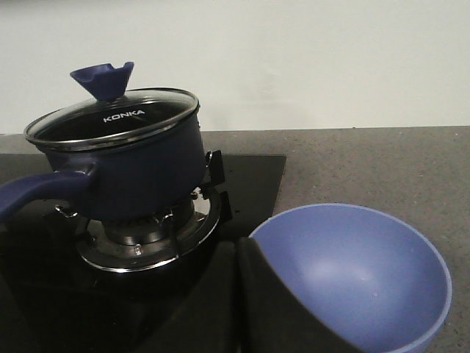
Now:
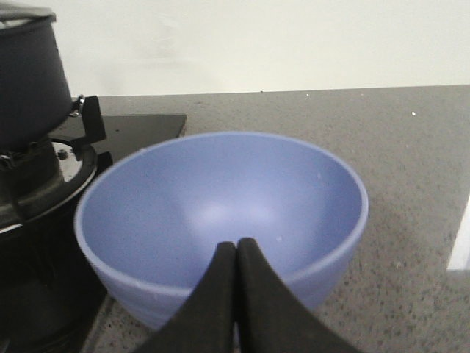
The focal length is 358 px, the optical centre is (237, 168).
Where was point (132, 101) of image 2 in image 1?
[238, 137]
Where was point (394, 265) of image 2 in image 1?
out of view
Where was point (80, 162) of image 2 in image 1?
[207, 201]
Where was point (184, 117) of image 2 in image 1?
[284, 157]
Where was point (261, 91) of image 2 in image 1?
[354, 127]
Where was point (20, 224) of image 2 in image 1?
[177, 257]
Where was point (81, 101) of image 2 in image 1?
[210, 155]
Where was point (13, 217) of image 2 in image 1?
[172, 251]
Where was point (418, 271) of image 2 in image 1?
out of view
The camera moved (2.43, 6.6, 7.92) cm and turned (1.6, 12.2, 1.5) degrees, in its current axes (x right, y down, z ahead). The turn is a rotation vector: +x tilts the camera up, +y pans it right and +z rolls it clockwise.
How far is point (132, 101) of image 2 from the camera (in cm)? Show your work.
Same point in image 1: (238, 137)
Lens distortion: small
Corrected for the turn = (238, 137) rotated by (-1.6, -12.2, -1.5) degrees = (160, 147)
Parallax in y = 147 - 101 = 46 px
Pixels from centre = 147 - 168 = -21 px
Depth = (focal length * move down - pixels from centre * move ahead) / parallax = (358 * 6.6 - (-21) * 7.92) / 46 = (2362.8 - (-166.32)) / 46 = 2529.12 / 46 = 55.0 cm
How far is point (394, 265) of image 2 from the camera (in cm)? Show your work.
Same point in image 1: out of view, so can't triangulate
Estimated depth: about 24.0 cm
